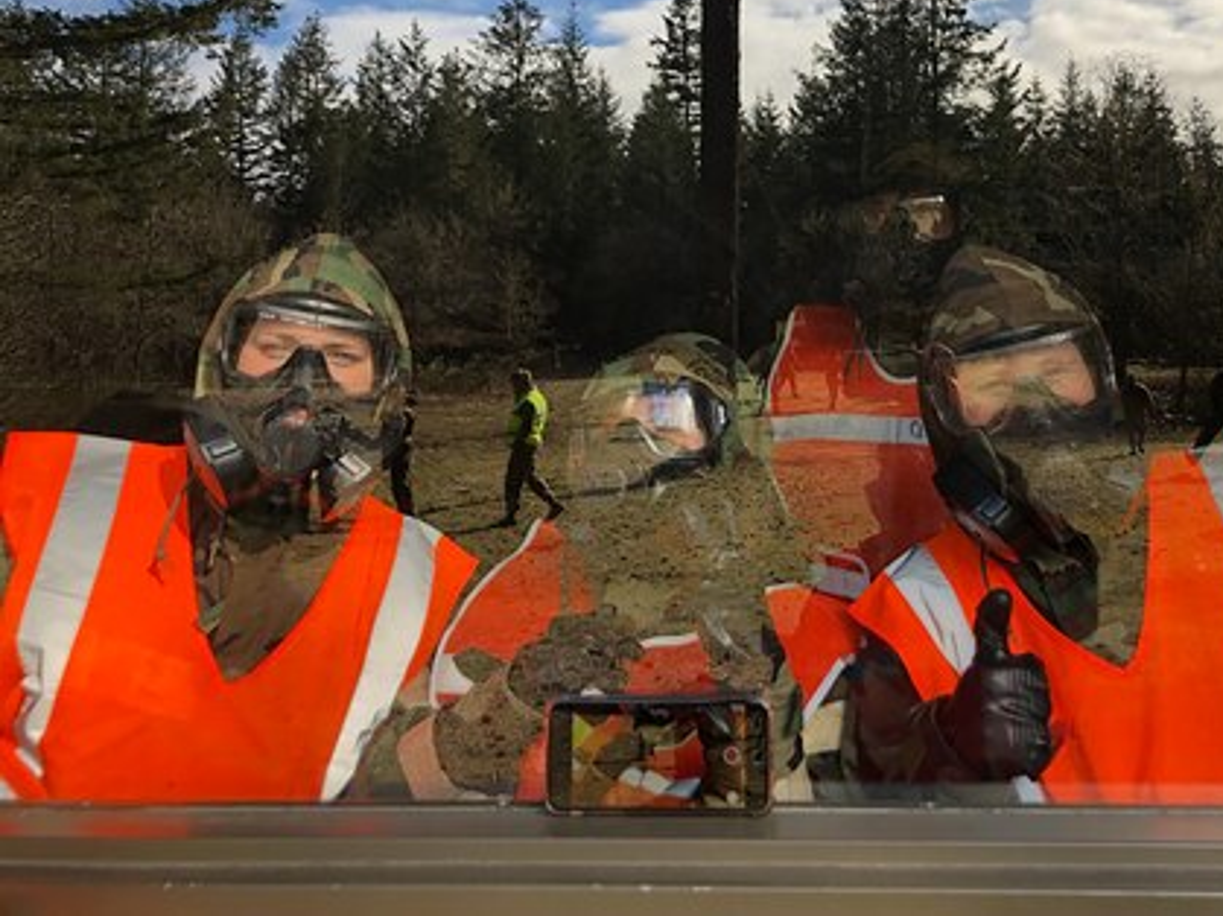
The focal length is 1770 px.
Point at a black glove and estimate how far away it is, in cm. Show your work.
Pixel: (999, 701)
Opposite edges: (993, 590), (1005, 777)
Apparent size = sqrt((1005 - 993)**2 + (777 - 590)**2) = 187 px
Actual size ~ 20.7 cm
Distance from the camera = focal length * actual size / apparent size = 1770 * 20.7 / 187 = 195.9 cm
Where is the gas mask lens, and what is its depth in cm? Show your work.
Pixel: (1031, 386)
Opposite edges: (955, 392), (1107, 380)
Apparent size = sqrt((1107 - 955)**2 + (392 - 380)**2) = 152 px
Actual size ~ 17.3 cm
Distance from the camera = focal length * actual size / apparent size = 1770 * 17.3 / 152 = 201.5 cm
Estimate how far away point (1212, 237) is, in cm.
192.0
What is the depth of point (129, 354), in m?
1.951
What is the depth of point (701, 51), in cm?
191.3
